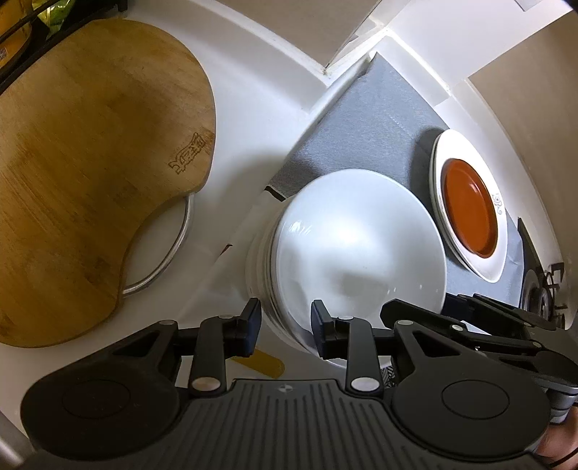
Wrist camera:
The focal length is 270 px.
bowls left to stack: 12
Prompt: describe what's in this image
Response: A black gripper is over a stack of white bowls on a white surface, with a wooden board on the left and a grey-blue cloth under a white dish with a brown center on the right.

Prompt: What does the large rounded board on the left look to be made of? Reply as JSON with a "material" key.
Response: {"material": "wood"}

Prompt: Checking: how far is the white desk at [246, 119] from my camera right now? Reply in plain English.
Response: The distance between the lens and the white desk at [246, 119] is 23.1 centimeters.

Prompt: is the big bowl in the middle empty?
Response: Yes, it's empty.

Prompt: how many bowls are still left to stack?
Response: There are 12 bowls left to stack.

